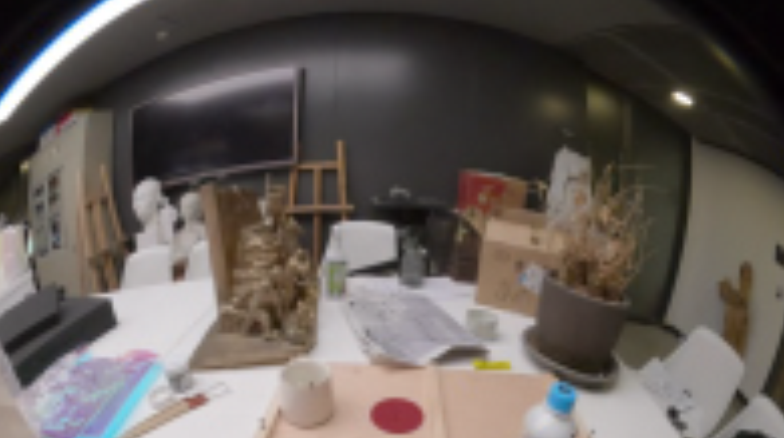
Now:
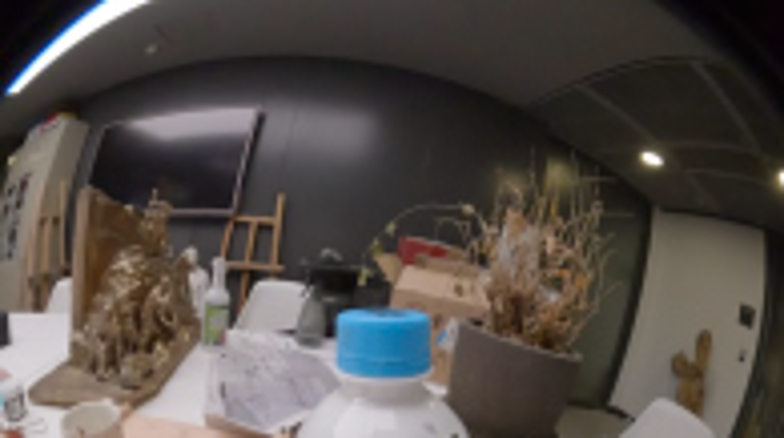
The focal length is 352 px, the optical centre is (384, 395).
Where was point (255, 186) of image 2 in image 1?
[310, 135]
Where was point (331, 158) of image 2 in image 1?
[381, 102]
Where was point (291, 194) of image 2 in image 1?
[349, 139]
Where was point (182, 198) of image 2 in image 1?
[239, 156]
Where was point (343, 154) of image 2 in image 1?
[392, 97]
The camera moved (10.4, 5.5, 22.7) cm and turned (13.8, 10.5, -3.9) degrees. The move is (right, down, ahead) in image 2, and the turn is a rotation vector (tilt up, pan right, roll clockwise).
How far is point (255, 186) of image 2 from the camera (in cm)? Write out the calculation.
In image 1: (310, 135)
Lens distortion: too large to triangulate
Estimated depth ≈ 210.0 cm
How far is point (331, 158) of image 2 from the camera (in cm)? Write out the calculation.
In image 1: (381, 102)
Lens distortion: too large to triangulate
Estimated depth ≈ 211.7 cm
